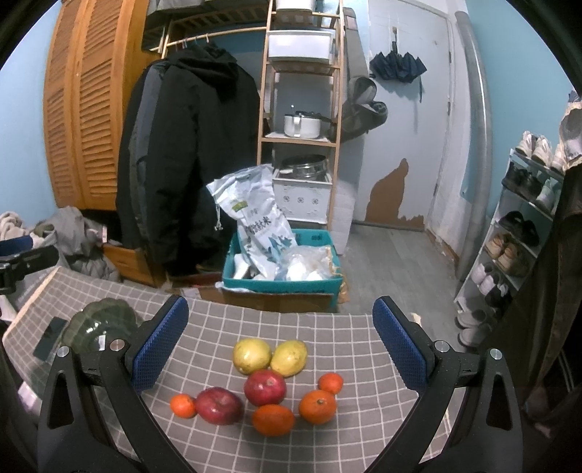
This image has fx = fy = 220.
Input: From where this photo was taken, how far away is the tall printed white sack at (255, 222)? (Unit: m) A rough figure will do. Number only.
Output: 0.69
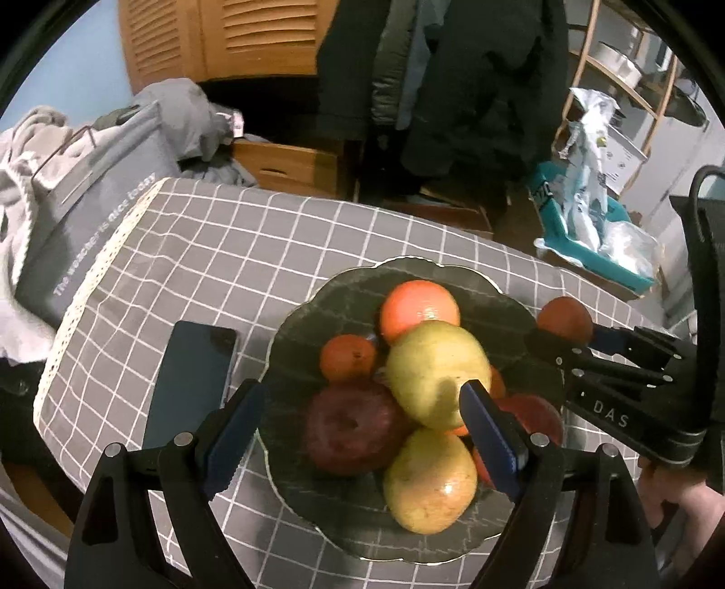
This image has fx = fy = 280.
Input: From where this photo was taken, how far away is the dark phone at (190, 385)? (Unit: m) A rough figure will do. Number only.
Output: 0.21
